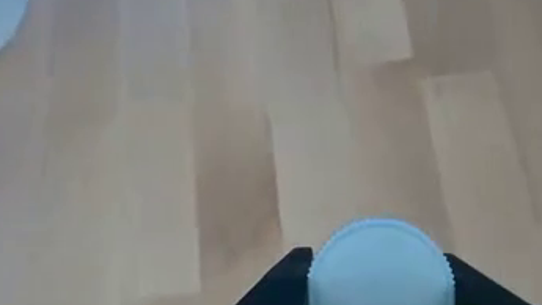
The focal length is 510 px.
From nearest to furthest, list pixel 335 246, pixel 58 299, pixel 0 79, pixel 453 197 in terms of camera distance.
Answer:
pixel 335 246, pixel 453 197, pixel 58 299, pixel 0 79

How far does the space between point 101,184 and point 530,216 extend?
0.819ft

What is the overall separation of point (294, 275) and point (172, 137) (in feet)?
0.80

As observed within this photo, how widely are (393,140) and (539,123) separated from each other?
8.6cm

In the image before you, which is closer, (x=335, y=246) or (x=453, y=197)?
(x=335, y=246)

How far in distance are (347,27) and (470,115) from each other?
0.317ft

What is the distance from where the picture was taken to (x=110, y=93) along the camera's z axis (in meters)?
0.34

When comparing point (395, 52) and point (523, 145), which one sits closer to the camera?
point (523, 145)

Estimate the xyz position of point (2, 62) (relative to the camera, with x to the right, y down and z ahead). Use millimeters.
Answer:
(-178, -59, 368)

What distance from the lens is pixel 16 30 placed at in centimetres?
37.6

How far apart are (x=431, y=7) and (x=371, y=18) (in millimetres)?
39

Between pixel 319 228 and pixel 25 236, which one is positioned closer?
pixel 319 228

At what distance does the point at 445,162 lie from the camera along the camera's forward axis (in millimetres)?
283

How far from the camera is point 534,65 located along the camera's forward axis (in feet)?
0.97

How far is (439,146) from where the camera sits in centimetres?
28.7

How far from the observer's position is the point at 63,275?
302mm

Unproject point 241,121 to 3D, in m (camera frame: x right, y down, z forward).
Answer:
(-0.017, -0.018, 0.317)

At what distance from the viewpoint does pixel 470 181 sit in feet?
0.91

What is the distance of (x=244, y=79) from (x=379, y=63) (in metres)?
0.09

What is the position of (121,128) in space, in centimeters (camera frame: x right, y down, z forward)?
(-9.1, -1.4, 33.1)

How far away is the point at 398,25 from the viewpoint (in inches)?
12.69

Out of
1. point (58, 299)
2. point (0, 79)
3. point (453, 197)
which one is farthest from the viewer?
point (0, 79)

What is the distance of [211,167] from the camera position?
310mm
